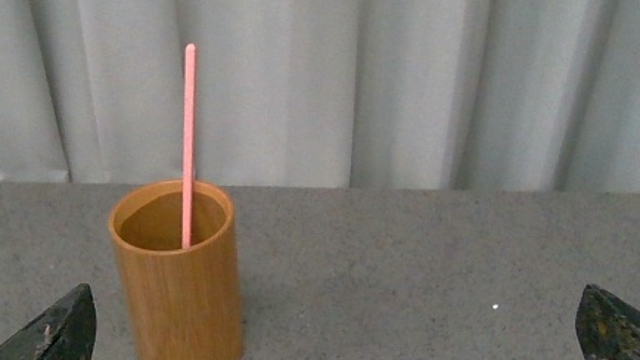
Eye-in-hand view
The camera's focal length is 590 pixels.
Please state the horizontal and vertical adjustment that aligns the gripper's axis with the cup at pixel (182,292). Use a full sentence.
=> The alignment correction needed for the cup at pixel (182,292) in the end effector's frame is 2.6 in left and 7.1 in down.
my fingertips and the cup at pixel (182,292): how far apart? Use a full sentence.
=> The Euclidean distance from the gripper fingertips to the cup at pixel (182,292) is 11.0 in.
